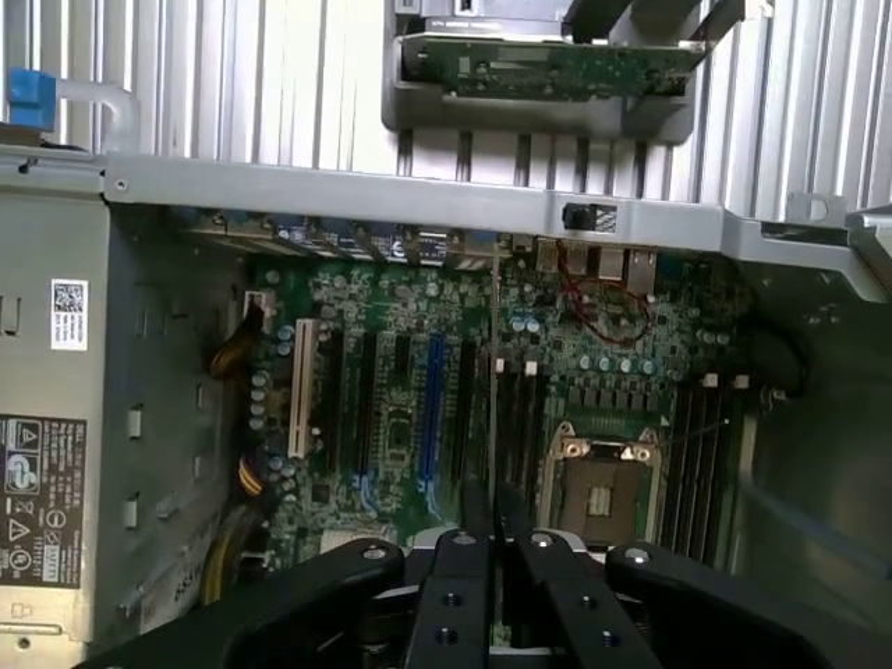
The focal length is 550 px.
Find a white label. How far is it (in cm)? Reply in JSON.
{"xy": [70, 293], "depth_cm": 19.9}
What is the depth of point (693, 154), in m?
0.37
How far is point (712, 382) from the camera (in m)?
0.34
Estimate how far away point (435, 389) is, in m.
0.35
